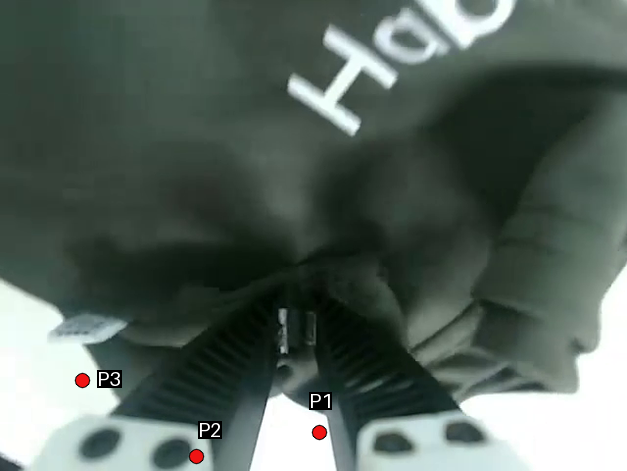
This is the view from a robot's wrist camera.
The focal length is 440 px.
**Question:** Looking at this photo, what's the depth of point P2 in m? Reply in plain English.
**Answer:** 0.070m.

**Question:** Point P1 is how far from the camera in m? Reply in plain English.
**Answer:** 0.196m.

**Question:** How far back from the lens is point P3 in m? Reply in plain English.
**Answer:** About 0.192m.

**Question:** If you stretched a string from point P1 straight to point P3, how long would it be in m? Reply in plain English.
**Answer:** I get 0.105m.

